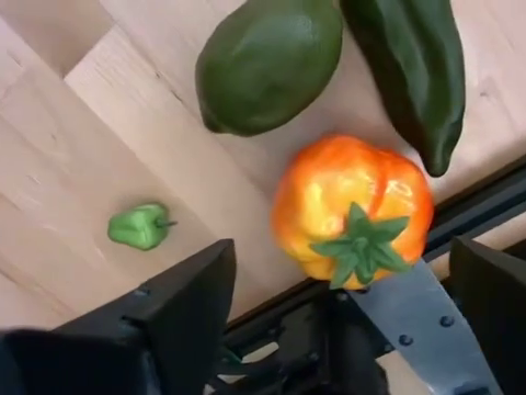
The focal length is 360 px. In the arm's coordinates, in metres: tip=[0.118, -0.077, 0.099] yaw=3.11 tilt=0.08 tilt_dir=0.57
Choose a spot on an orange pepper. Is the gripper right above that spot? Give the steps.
Orange pepper: at (353, 209)
Spot straight below the gripper: (336, 192)
Error right in the picture ≈ 0.008 m
Error up in the picture ≈ -0.006 m
Picture right, in the arm's axes = (cos(yaw), sin(yaw)) = (cos(3.11), sin(3.11)) = (-1.000, 0.032)
Picture up, in the arm's axes = (-sin(yaw), cos(yaw)) = (-0.032, -1.000)
Move = error right · picture right + error up · picture up = 0.008 · (-1.000, 0.032) + (-0.006) · (-0.032, -1.000) = (-0.008, 0.006) m
New position = tip + move = (0.118, -0.077) + (-0.008, 0.006) = (0.110, -0.071) m
Length of the move = √((-0.008)² + 0.006²) = 0.010 m
Lined up (within 0.02 m)? 0.010 < 0.02, so yes
